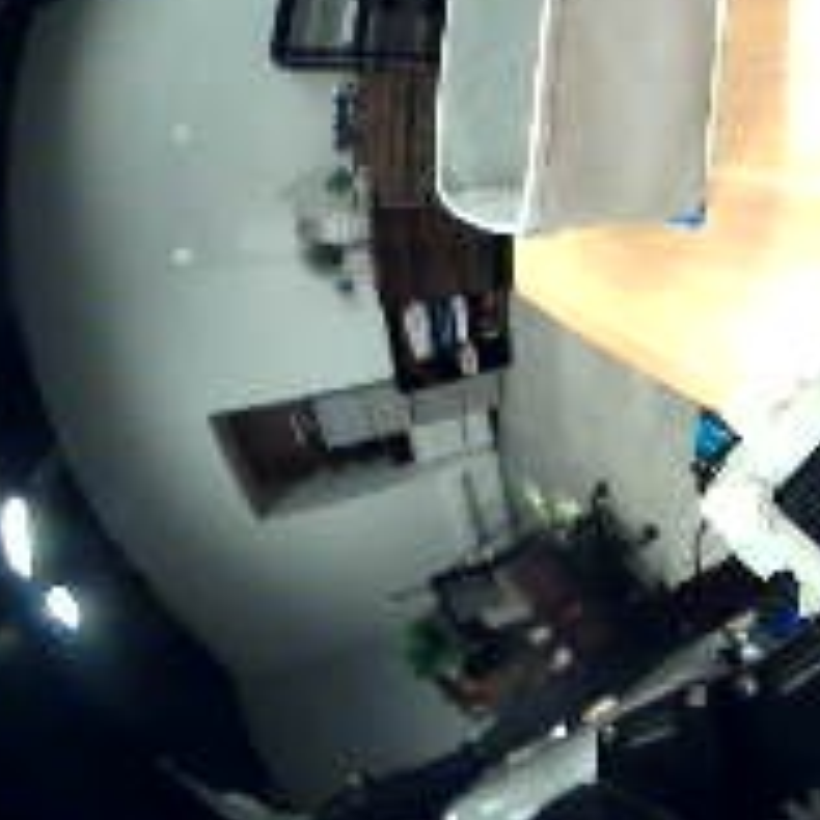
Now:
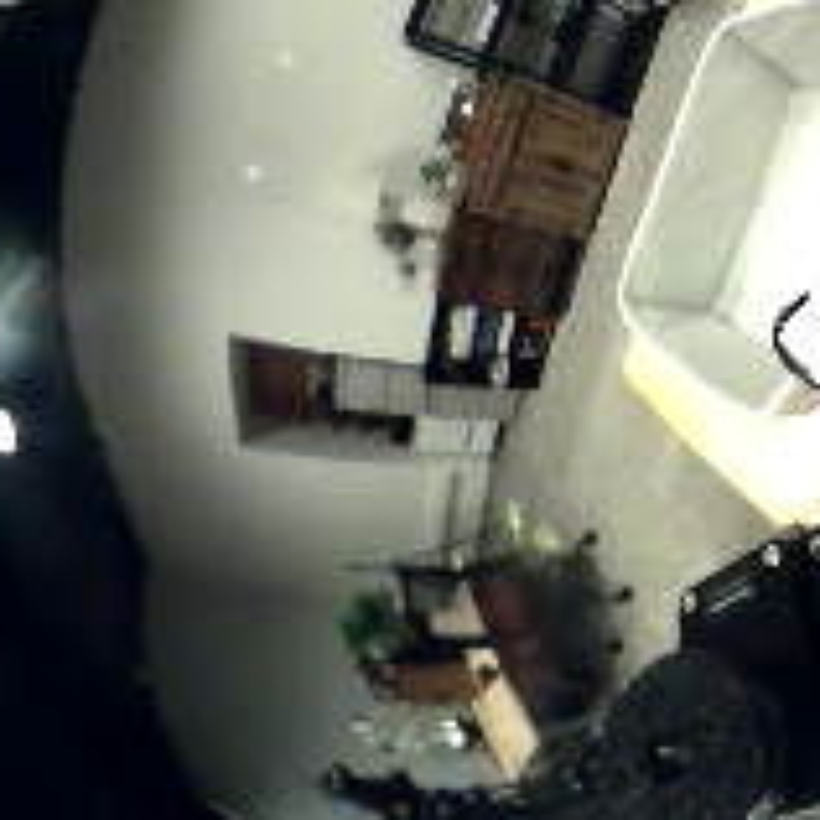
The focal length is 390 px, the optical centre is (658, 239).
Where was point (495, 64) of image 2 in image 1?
[369, 57]
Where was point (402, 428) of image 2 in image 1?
[399, 446]
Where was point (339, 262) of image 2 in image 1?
[281, 302]
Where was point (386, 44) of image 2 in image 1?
[262, 75]
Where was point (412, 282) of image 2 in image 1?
[355, 299]
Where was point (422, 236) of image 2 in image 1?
[349, 249]
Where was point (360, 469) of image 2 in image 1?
[375, 501]
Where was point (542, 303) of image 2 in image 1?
[487, 278]
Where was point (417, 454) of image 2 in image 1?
[423, 466]
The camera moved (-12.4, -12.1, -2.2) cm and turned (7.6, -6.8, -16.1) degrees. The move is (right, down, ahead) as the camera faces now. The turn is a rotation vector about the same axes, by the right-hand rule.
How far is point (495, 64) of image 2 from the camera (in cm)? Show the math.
Same point in image 1: (369, 57)
Lens distortion: too large to triangulate
Depth ≈ 210.5 cm
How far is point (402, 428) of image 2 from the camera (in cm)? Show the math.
Same point in image 1: (399, 446)
Lens distortion: too large to triangulate
Depth ≈ 250.7 cm
